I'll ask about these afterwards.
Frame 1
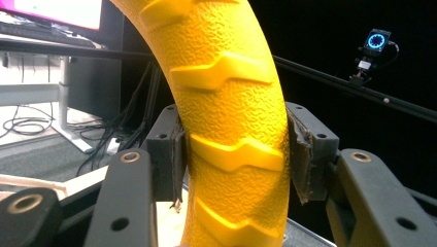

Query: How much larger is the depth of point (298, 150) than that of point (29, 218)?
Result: roughly 3.4 centimeters
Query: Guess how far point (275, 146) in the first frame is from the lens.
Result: roughly 8.5 centimeters
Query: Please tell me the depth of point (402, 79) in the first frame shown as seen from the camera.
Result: roughly 91.7 centimeters
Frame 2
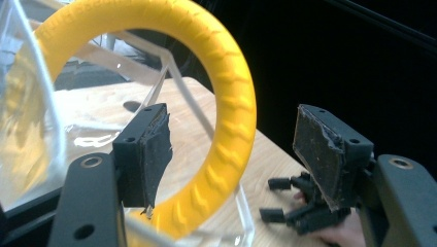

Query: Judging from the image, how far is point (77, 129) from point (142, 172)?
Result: roughly 35.9 centimeters
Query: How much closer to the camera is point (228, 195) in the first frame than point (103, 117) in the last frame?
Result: 33.0 centimeters
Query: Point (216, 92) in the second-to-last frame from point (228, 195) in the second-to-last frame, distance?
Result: roughly 3.9 centimeters
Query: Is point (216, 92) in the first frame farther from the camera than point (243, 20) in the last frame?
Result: nope
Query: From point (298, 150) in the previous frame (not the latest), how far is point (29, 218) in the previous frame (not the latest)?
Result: roughly 8.4 centimeters
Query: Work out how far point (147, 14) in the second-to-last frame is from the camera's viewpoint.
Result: roughly 7.8 centimeters
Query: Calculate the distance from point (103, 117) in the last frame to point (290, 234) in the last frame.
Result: roughly 39.0 centimeters
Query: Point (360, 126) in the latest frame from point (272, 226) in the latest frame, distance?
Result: roughly 91.0 centimeters
